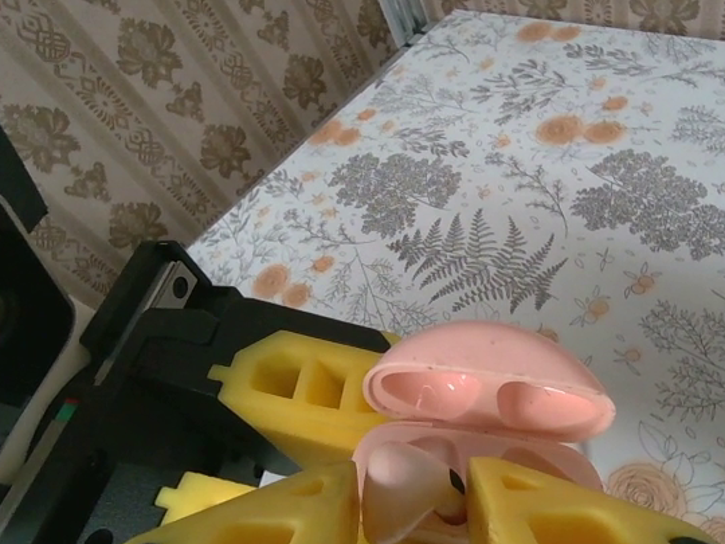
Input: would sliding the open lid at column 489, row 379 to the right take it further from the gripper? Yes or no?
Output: Yes
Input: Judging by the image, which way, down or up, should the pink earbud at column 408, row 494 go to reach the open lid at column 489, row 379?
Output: up
